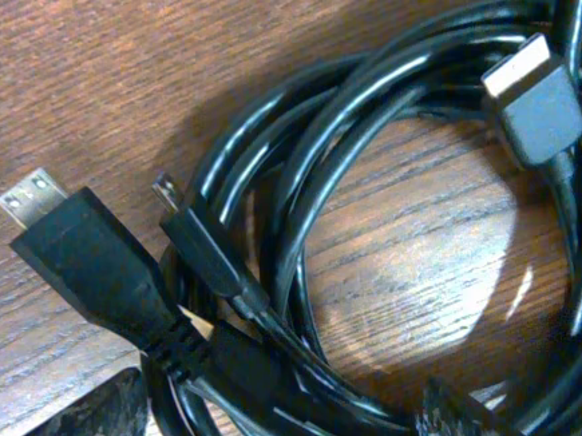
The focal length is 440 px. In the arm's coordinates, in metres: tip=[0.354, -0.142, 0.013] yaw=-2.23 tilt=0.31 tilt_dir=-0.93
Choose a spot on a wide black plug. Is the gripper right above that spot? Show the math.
Wide black plug: at (84, 261)
Spot straight below the gripper: (285, 385)
Error right in the picture ≈ -0.038 m
Error up in the picture ≈ 0.033 m
Picture right, in the arm's axes = (cos(yaw), sin(yaw)) = (cos(-2.23), sin(-2.23)) = (-0.612, -0.790)
Picture up, in the arm's axes = (-sin(yaw), cos(yaw)) = (0.790, -0.612)
Move = error right × picture right + error up × picture up = -0.038 × (-0.612, -0.790) + 0.033 × (0.790, -0.612) = (0.049, 0.010) m
Target = tip + move = (0.354, -0.142) + (0.049, 0.010) = (0.403, -0.132) m
Length of the move = √(0.049² + 0.010²) = 0.050 m
Lined up (within 0.02 m)? 0.050 ≥ 0.02, so no
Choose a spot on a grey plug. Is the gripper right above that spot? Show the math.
Grey plug: at (533, 104)
Spot straight below the gripper: (285, 385)
Error right in the picture ≈ 0.043 m
Error up in the picture ≈ 0.061 m
Picture right, in the arm's axes = (cos(yaw), sin(yaw)) = (cos(-2.23), sin(-2.23)) = (-0.612, -0.790)
Picture up, in the arm's axes = (-sin(yaw), cos(yaw)) = (0.790, -0.612)
Move = error right × picture right + error up × picture up = 0.043 × (-0.612, -0.790) + 0.061 × (0.790, -0.612) = (0.022, -0.071) m
Target = tip + move = (0.354, -0.142) + (0.022, -0.071) = (0.376, -0.213) m
Length of the move = √(0.022² + (-0.071)²) = 0.074 m
Lined up (within 0.02 m)? 0.074 ≥ 0.02, so no
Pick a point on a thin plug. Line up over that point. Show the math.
Thin plug: at (178, 215)
Spot straight below the gripper: (285, 385)
Error right in the picture ≈ -0.021 m
Error up in the picture ≈ 0.040 m
Picture right, in the arm's axes = (cos(yaw), sin(yaw)) = (cos(-2.23), sin(-2.23)) = (-0.612, -0.790)
Picture up, in the arm's axes = (-sin(yaw), cos(yaw)) = (0.790, -0.612)
Move = error right × picture right + error up × picture up = -0.021 × (-0.612, -0.790) + 0.040 × (0.790, -0.612) = (0.044, -0.008) m
Target = tip + move = (0.354, -0.142) + (0.044, -0.008) = (0.398, -0.150) m
Length of the move = √(0.044² + (-0.008)²) = 0.045 m
Lined up before the move (within 0.02 m)? 0.045 ≥ 0.02, so no
